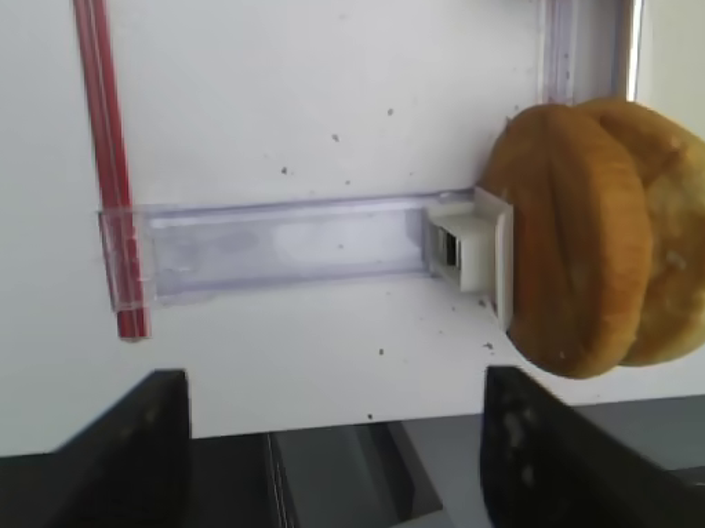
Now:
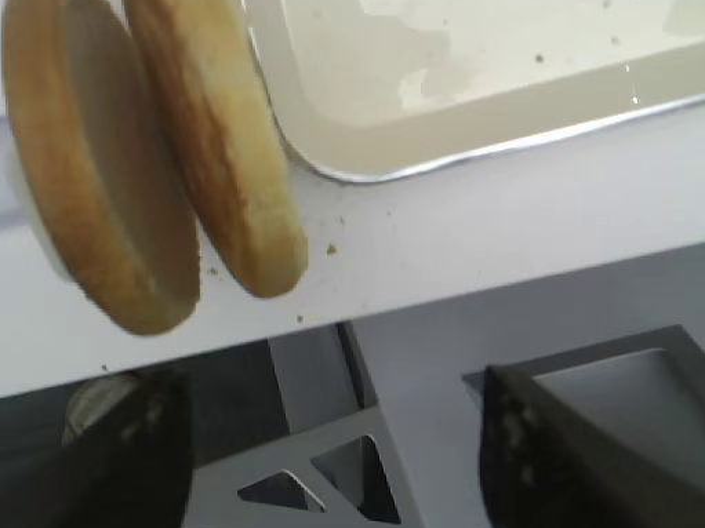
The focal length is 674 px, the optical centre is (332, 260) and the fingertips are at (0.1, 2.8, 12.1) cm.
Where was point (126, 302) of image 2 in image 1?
[618, 343]
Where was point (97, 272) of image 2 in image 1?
[627, 317]
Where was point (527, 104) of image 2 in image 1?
out of view
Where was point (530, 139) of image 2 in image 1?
out of view
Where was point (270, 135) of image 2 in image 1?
out of view
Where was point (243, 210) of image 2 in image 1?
out of view
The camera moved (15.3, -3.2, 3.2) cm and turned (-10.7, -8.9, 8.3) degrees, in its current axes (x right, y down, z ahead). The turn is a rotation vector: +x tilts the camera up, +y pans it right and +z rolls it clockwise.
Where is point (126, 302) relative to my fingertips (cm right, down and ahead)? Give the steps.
Match in image 1: (618, 343)
Lens distortion: small
With the camera's turn undone = (618, 343) rotated by (10.7, 8.9, -8.3) degrees = (752, 165)
Shift in x = 752 − 126 = 626 px
Pixels from centre = 752 − 332 = 420 px
Depth = (focal length × move right − pixels from centre × move ahead) ÷ shift = (674 × 15.3 − 420 × 3.2) ÷ 626 = (10312.2 − 1344) ÷ 626 = 8968.2 ÷ 626 = 14.3 cm
Right of the camera = (x − centre x) × depth ÷ focal length = (126 − 332) × 14.3 ÷ 674 = -4.4 cm
Down from the camera = (y − centre y) × depth ÷ focal length = (302 − 260) × 14.3 ÷ 674 = 0.9 cm
From the fingertips = (right, down, depth) − fingertips = (-4.4, 0.9, 14.3) − (0.1, 2.8, 12.1) = (-4.5, -1.9, 2.2) cm
Between the fingers? no
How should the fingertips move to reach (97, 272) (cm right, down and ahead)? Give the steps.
Match in image 1: (627, 317)
Lens distortion: small
With the camera's turn undone = (627, 317) rotated by (10.7, 8.9, -8.3) degrees = (761, 135)
Shift in x = 761 − 97 = 664 px
Pixels from centre = 761 − 332 = 429 px
Depth = (focal length × move right − pixels from centre × move ahead) ÷ shift = (674 × 15.3 − 429 × 3.2) ÷ 664 = (10312.2 − 1372.8) ÷ 664 = 8939.4 ÷ 664 = 13.5 cm
Right of the camera = (x − centre x) × depth ÷ focal length = (97 − 332) × 13.5 ÷ 674 = -4.7 cm
Down from the camera = (y − centre y) × depth ÷ focal length = (272 − 260) × 13.5 ÷ 674 = 0.2 cm
From the fingertips = (right, down, depth) − fingertips = (-4.7, 0.2, 13.5) − (0.1, 2.8, 12.1) = (-4.8, -2.6, 1.4) cm
Between the fingers? no
